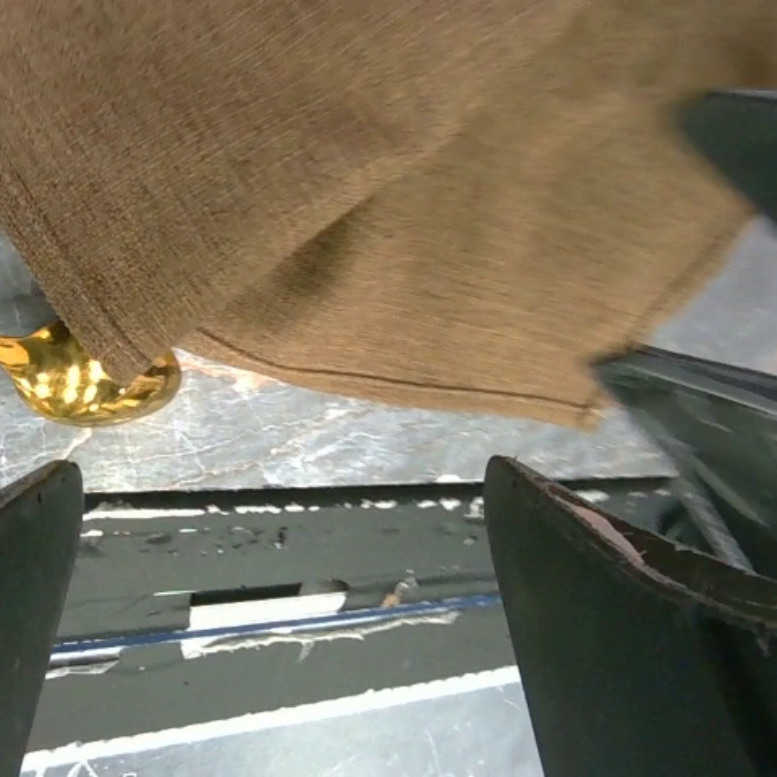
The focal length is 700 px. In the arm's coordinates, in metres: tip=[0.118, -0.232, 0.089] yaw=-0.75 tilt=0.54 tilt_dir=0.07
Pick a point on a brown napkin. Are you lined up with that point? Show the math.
Brown napkin: pixel (479, 246)
Spot straight below the gripper: (181, 337)
Gap right in the image ≈ 0.105 m
Gap up in the image ≈ 0.016 m
Image right, in the arm's axes = (cos(yaw), sin(yaw)) = (cos(-0.75), sin(-0.75)) = (0.732, -0.682)
Image up, in the arm's axes = (-sin(yaw), cos(yaw)) = (0.682, 0.732)
Move = gap right * image right + gap up * image up = 0.105 * (0.732, -0.682) + 0.016 * (0.682, 0.732) = (0.088, -0.060) m
New position = tip + move = (0.118, -0.232) + (0.088, -0.060) = (0.206, -0.292) m
Length of the move = sqrt(0.088^2 + (-0.060)^2) = 0.107 m
Lined up (within 0.02 m)? 0.107 >= 0.02, so no
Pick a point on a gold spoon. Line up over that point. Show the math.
Gold spoon: pixel (63, 384)
Spot straight below the gripper: (181, 337)
Gap right in the image ≈ -0.038 m
Gap up in the image ≈ -0.002 m
Image right, in the arm's axes = (cos(yaw), sin(yaw)) = (cos(-0.75), sin(-0.75)) = (0.732, -0.682)
Image up, in the arm's axes = (-sin(yaw), cos(yaw)) = (0.682, 0.732)
Move = gap right * image right + gap up * image up = -0.038 * (0.732, -0.682) + (-0.002) * (0.682, 0.732) = (-0.029, 0.024) m
New position = tip + move = (0.118, -0.232) + (-0.029, 0.024) = (0.089, -0.208) m
Length of the move = sqrt((-0.029)^2 + 0.024^2) = 0.038 m
Lined up already (within 0.02 m)? 0.038 >= 0.02, so no
